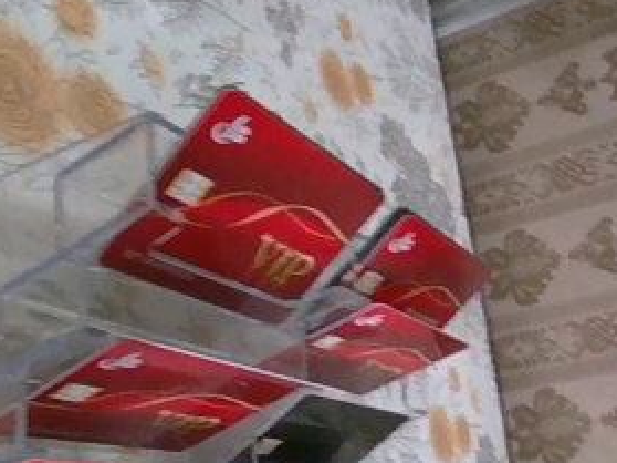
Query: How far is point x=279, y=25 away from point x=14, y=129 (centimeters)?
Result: It's about 24.0 centimeters.
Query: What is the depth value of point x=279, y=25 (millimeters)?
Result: The camera is 511 millimeters from point x=279, y=25.
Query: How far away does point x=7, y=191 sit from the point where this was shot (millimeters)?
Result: It's 291 millimeters away.
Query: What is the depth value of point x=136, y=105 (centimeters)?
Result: I'd say 36.8 centimeters.
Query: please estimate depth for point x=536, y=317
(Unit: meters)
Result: About 0.734 meters from the camera.
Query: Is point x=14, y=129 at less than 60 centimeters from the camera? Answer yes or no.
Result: yes
